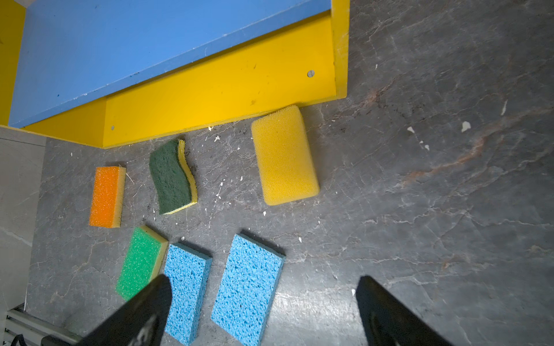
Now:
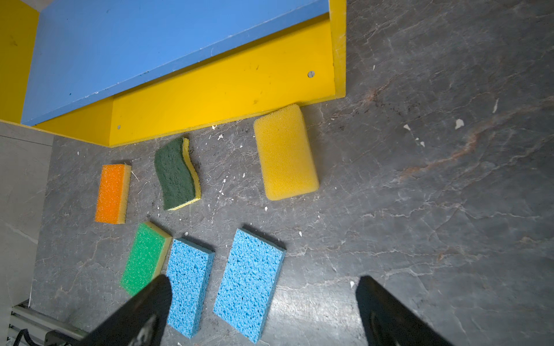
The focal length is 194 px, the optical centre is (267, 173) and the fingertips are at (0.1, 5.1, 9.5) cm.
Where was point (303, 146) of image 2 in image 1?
[302, 149]
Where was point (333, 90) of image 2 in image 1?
[334, 91]
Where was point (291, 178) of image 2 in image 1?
[291, 182]
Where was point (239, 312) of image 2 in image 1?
[237, 320]
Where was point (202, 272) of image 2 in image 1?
[200, 278]
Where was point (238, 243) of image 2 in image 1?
[236, 249]
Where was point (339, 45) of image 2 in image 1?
[341, 44]
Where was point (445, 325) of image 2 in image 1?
[450, 335]
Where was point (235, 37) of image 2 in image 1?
[230, 36]
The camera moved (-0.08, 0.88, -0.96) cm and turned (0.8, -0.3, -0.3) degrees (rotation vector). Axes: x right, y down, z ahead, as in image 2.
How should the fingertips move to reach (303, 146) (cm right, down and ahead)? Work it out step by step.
Same point in image 1: (302, 149)
Lens distortion: small
Corrected for the turn = (302, 149) rotated by (-0.8, 0.3, 0.3) degrees = (303, 152)
Shift in y = 152 - 146 = 6 px, too small to triangulate
Depth ~ 25.0 cm
Right of the camera ~ 4.7 cm
Down from the camera ~ -3.2 cm
From the fingertips = (right, down, depth) - fingertips = (4.7, -3.2, 25.0) - (0.1, 5.1, 9.5) = (4.6, -8.3, 15.5) cm
If I closed now, would that point be between the fingertips? no
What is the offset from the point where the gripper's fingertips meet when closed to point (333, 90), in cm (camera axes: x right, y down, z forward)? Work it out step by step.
Same point in image 1: (334, 91)
Lens distortion: small
Corrected for the turn = (334, 91) rotated by (-0.8, 0.3, 0.3) degrees = (335, 94)
Shift in y = 94 - 90 = 4 px, too small to triangulate
Depth ~ 26.0 cm
Right of the camera ~ 8.9 cm
Down from the camera ~ -10.3 cm
From the fingertips = (right, down, depth) - fingertips = (8.9, -10.3, 26.0) - (0.1, 5.1, 9.5) = (8.8, -15.4, 16.5) cm
If I closed now, would that point be between the fingertips? no
